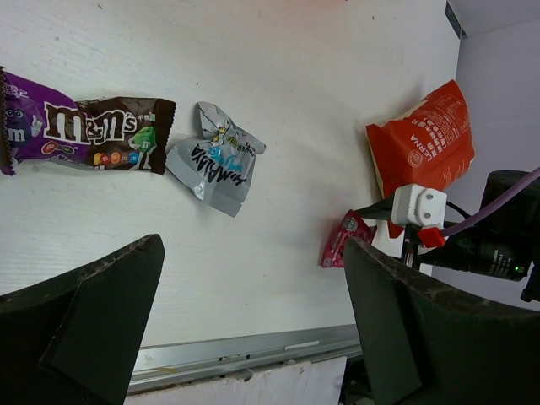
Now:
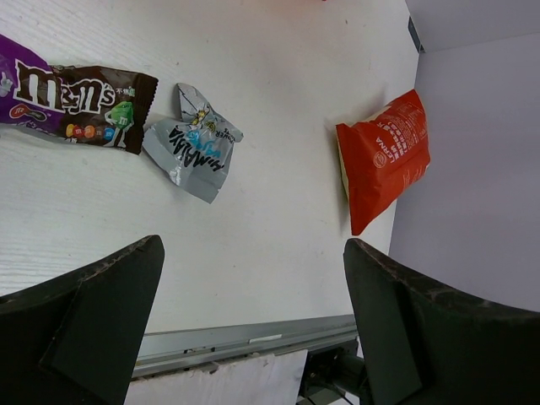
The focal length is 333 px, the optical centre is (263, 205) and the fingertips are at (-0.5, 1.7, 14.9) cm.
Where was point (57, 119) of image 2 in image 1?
[84, 150]
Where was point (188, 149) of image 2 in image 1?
[211, 165]
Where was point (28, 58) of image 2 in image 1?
[56, 98]
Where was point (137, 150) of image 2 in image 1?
[161, 171]
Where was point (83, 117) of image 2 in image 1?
[108, 146]
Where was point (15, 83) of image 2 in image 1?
[45, 123]
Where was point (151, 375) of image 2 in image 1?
[187, 381]
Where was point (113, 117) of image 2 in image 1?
[136, 142]
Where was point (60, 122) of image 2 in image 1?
[87, 153]
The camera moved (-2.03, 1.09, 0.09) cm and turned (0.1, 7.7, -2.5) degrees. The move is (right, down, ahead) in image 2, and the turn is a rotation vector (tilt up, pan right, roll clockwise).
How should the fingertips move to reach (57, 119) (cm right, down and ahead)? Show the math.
In image 1: (84, 150)
Lens distortion: small
With the camera's turn undone = (84, 150) rotated by (-0.1, -7.7, 2.5) degrees = (24, 136)
Parallax in x = 24 - 57 = -33 px
Pixels from centre = 24 - 263 = -239 px
Depth = (focal length * move right - pixels from centre * move ahead) / parallax = (333 * (-2.03) - (-239) * 0.09) / (-33) = (-675.99 - (-21.51)) / (-33) = -654.48 / (-33) = 19.8 cm
Right of the camera ~ -12.4 cm
Down from the camera ~ -5.2 cm
From the fingertips = (right, down, depth) - fingertips = (-12.4, -5.2, 19.8) - (-0.5, 1.7, 14.9) = (-11.9, -6.9, 4.9) cm
Between the fingers? no
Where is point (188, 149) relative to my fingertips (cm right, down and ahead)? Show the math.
In image 1: (211, 165)
Lens distortion: small
With the camera's turn undone = (211, 165) rotated by (-0.1, -7.7, 2.5) degrees = (166, 161)
Parallax in x = 166 - 188 = -22 px
Pixels from centre = 166 - 263 = -97 px
Depth = (focal length * move right - pixels from centre * move ahead) / parallax = (333 * (-2.03) - (-97) * 0.09) / (-22) = (-675.99 - (-8.73)) / (-22) = -667.26 / (-22) = 30.3 cm
Right of the camera = (x - centre x) * depth / focal length = (188 - 263) * 30.3 / 333 = -6.8 cm
Down from the camera = (y - centre y) * depth / focal length = (149 - 205) * 30.3 / 333 = -5.1 cm
From the fingertips = (right, down, depth) - fingertips = (-6.8, -5.1, 30.3) - (-0.5, 1.7, 14.9) = (-6.3, -6.8, 15.4) cm
Between the fingers? no
